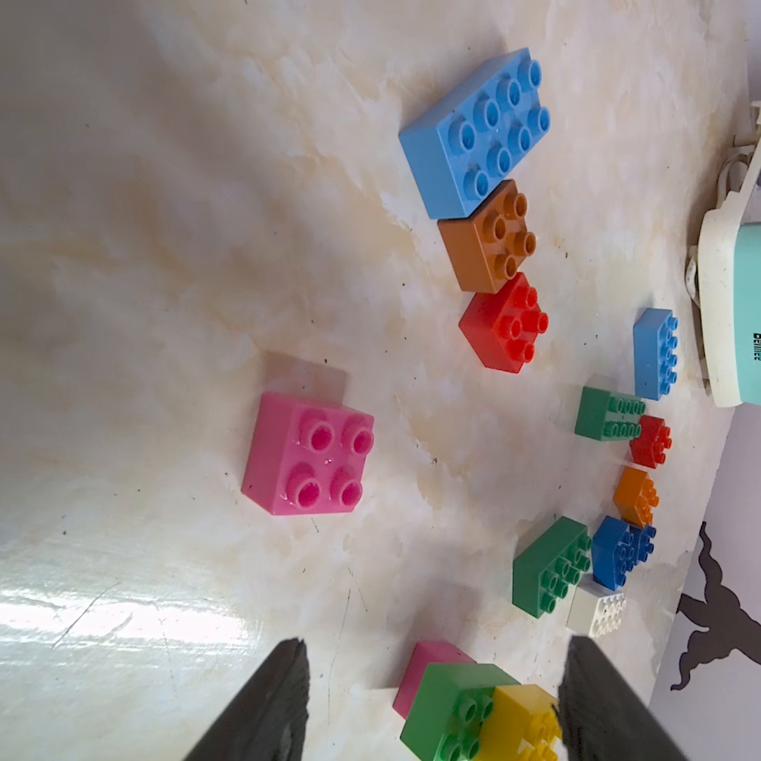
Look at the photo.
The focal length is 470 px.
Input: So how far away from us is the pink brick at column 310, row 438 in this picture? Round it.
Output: 13 cm
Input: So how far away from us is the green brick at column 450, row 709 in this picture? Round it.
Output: 19 cm
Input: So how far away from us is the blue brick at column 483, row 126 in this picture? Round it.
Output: 16 cm
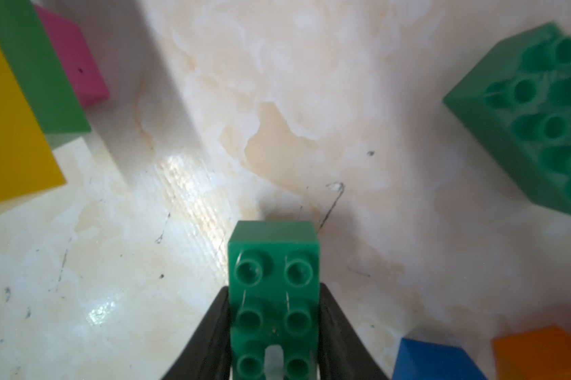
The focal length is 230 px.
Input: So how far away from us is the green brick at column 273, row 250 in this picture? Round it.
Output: 8 cm
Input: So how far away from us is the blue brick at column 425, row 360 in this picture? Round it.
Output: 11 cm
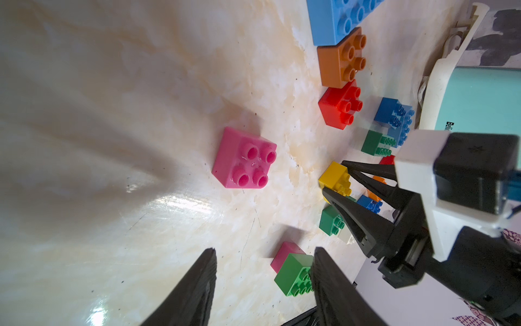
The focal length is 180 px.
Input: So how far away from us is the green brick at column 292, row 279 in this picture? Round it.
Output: 18 cm
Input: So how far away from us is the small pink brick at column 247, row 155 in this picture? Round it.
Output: 10 cm
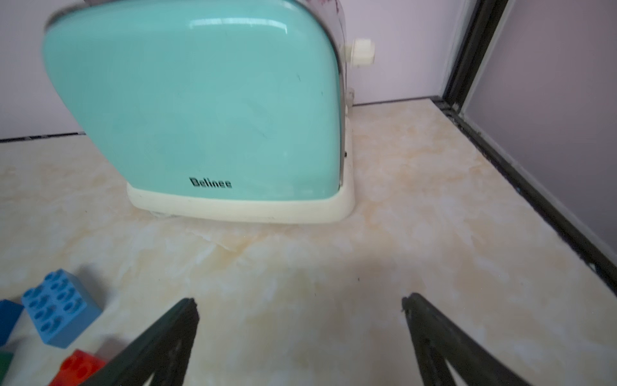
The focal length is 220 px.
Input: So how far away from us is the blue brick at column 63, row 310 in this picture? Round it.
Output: 18 cm
